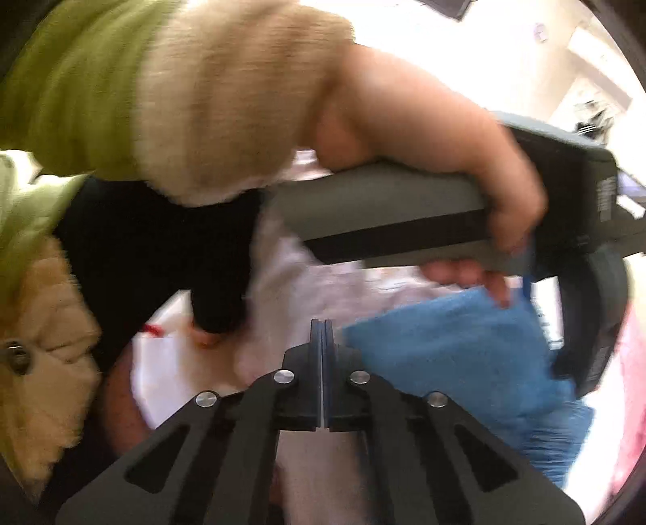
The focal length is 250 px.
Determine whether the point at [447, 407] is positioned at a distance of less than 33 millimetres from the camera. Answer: No.
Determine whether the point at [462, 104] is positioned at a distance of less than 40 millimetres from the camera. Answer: No.
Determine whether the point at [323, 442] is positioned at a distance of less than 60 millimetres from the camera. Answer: No.
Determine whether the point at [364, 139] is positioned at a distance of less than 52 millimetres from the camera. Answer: No.
